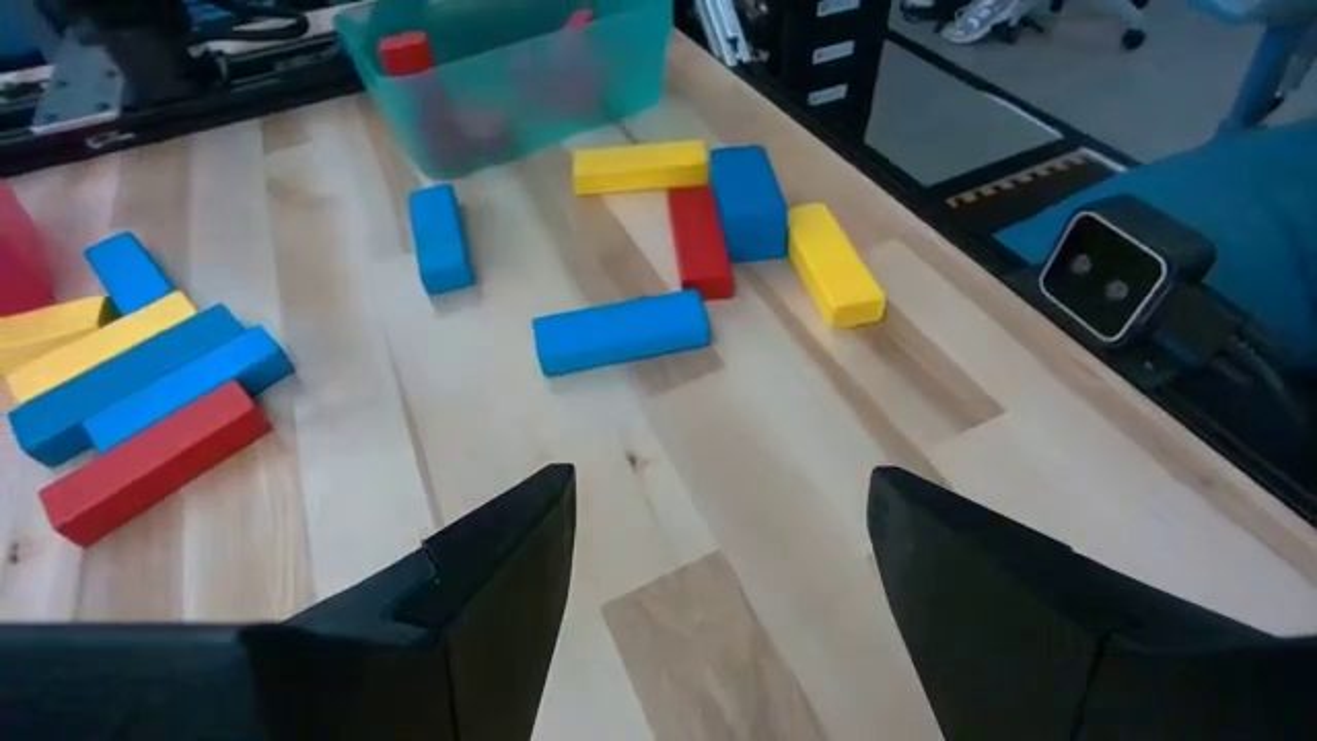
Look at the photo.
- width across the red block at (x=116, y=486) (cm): 3
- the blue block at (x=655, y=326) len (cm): 7
